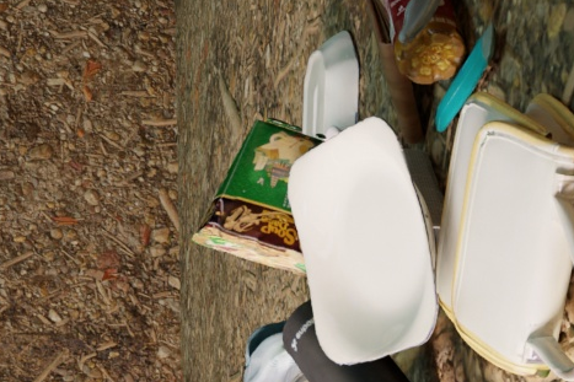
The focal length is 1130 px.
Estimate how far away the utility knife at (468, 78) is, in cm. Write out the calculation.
Edges: (494, 37), (435, 129)
Actual size across the view ≈ 8.6 cm
Size in the image = √((494 − 435)² + (129 − 37)²) = 109 px
Depth = focal length × actual size ÷ size in the image = 1130 × 8.6 ÷ 109 = 89.2 cm
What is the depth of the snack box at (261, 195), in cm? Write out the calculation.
Edges: (288, 124), (245, 260)
Actual size across the view ≈ 11.8 cm
Size in the image = √((288 − 245)² + (260 − 124)²) = 143 px
Depth = focal length × actual size ÷ size in the image = 1130 × 11.8 ÷ 143 = 93.2 cm
